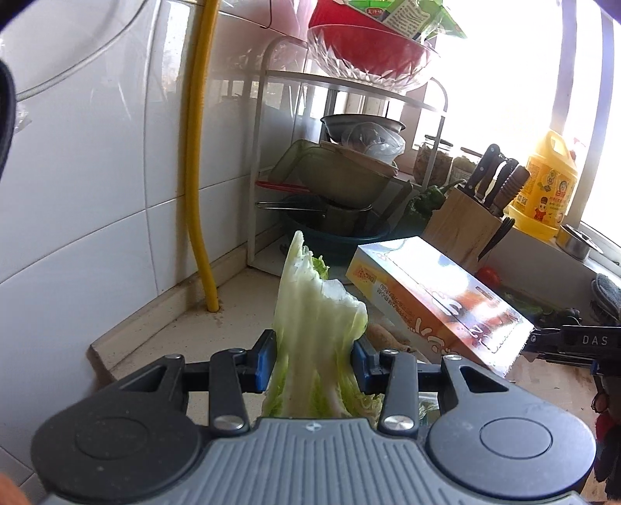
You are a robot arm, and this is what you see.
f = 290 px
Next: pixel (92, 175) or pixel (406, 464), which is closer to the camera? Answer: Pixel (406, 464), it seems.
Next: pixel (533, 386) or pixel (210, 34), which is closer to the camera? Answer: Pixel (210, 34), it seems.
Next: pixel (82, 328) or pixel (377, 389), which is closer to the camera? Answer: Pixel (377, 389), it seems.
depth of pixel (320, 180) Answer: 466 mm from the camera.
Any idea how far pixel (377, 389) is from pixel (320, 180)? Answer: It comes to 417 mm.
